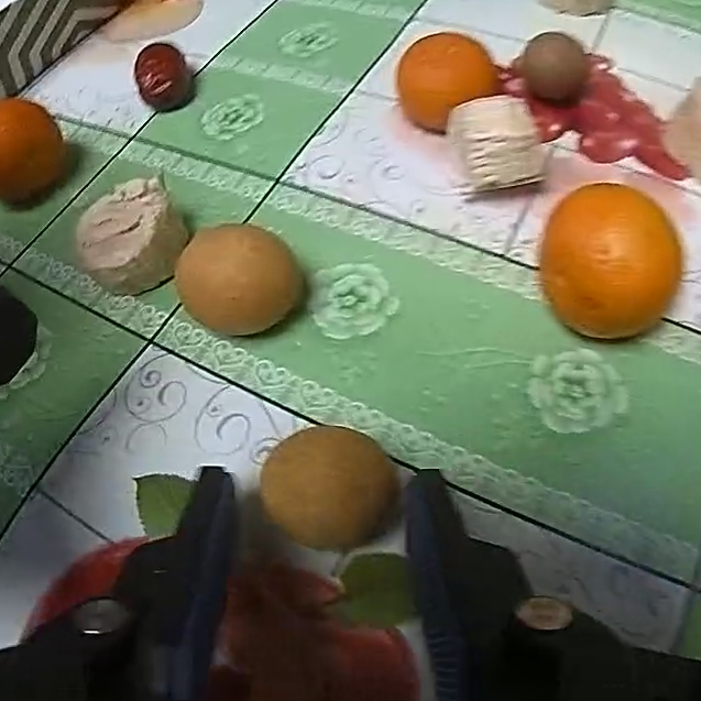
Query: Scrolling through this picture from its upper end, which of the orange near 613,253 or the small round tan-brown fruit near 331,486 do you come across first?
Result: The orange
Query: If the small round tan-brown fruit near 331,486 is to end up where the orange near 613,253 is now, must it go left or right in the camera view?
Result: Right
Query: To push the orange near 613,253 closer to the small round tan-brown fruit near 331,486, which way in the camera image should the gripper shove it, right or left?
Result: Left
